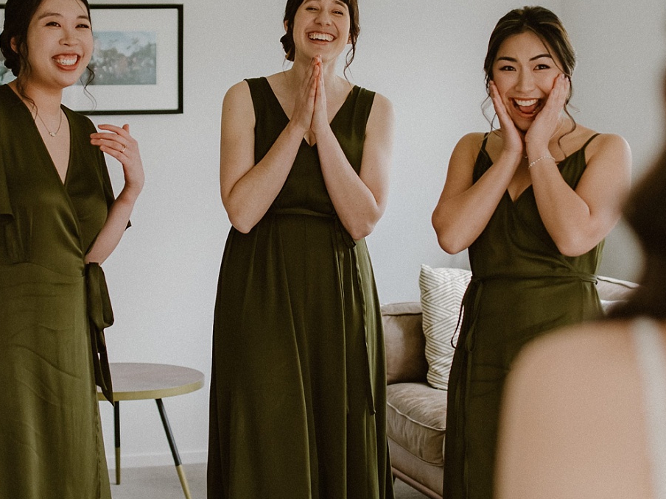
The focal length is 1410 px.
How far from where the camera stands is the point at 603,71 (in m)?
5.59

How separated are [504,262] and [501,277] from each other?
0.03 meters

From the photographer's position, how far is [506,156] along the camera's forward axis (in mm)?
2918

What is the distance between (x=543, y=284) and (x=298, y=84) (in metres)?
0.72

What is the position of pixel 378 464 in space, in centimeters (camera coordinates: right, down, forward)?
(10, 49, 322)

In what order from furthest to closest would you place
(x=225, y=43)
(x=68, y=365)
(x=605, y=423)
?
1. (x=225, y=43)
2. (x=68, y=365)
3. (x=605, y=423)

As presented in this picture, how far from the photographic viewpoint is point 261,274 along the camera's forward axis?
3.14 meters

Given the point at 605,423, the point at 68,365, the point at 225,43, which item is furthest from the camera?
the point at 225,43

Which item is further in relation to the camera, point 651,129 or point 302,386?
point 651,129

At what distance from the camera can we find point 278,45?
18.6 feet

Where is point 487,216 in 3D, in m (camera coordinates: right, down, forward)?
(0.32, -0.07, 2.93)

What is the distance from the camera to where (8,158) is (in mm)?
2837

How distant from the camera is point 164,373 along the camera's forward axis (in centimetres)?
521

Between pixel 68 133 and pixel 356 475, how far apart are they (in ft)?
3.23

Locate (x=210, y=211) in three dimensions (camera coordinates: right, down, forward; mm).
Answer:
(-493, -154, 5692)

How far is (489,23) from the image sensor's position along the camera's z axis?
231 inches

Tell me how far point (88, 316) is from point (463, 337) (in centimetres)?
80

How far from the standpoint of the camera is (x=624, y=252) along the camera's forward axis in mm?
5493

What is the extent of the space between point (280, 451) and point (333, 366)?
0.72 ft

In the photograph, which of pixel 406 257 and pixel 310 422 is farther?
pixel 406 257

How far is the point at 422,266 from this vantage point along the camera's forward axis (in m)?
5.67

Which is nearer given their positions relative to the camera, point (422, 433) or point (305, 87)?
point (305, 87)

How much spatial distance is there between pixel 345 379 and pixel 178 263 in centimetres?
265
